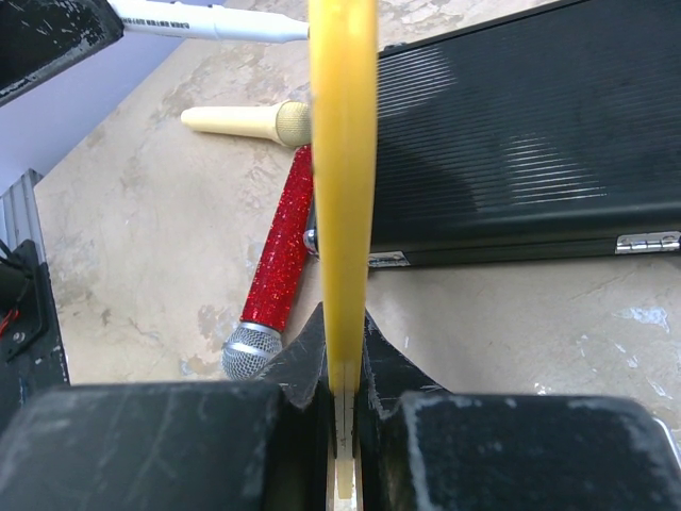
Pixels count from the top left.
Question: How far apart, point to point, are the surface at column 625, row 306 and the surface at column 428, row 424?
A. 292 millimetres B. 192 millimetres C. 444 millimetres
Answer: A. 292 millimetres

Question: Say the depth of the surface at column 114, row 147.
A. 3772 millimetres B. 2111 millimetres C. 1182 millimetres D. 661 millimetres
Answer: D. 661 millimetres

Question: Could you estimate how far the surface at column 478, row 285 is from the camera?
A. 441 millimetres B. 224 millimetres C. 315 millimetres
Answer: C. 315 millimetres

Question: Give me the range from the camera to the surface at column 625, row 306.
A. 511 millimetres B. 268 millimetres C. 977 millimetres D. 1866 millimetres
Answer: B. 268 millimetres

